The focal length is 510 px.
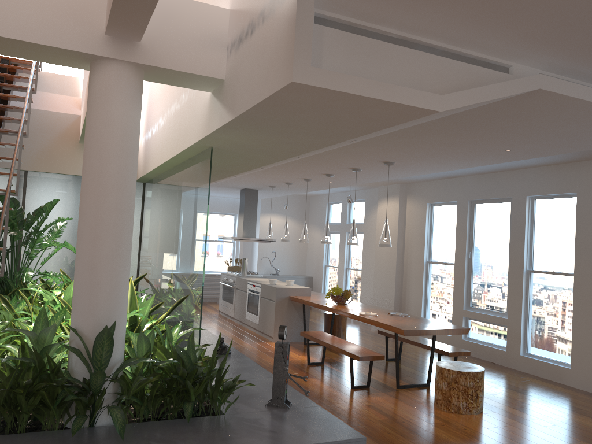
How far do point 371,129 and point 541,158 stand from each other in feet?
12.6

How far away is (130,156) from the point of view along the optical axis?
10.5ft

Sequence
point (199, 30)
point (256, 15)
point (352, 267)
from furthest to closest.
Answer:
point (352, 267) > point (199, 30) > point (256, 15)

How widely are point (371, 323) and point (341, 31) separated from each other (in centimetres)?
390

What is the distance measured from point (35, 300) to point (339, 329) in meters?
4.43

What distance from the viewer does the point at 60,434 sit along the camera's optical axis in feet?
9.46

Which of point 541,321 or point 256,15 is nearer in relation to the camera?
point 256,15

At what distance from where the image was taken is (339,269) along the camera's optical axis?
1131 cm

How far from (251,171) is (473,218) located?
3.66m

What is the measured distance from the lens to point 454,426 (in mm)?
4489

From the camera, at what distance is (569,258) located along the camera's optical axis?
6.39 metres

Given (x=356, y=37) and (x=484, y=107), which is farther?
(x=484, y=107)

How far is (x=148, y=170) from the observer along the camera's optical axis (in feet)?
20.2

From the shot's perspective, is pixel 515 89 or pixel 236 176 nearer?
pixel 515 89

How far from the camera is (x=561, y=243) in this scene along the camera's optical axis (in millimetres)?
6516

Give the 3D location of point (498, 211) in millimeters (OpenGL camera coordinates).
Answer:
(2931, 155, -7438)

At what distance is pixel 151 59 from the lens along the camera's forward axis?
3203mm

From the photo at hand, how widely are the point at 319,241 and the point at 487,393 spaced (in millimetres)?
6952

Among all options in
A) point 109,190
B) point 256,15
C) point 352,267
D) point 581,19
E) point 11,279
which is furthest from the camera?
point 352,267

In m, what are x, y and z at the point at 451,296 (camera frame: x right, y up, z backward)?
(2.48, -1.19, -8.19)

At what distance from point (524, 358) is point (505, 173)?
2.54 metres

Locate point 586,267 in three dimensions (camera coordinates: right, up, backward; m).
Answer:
(3.43, -0.54, -6.05)

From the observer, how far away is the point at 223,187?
10034mm
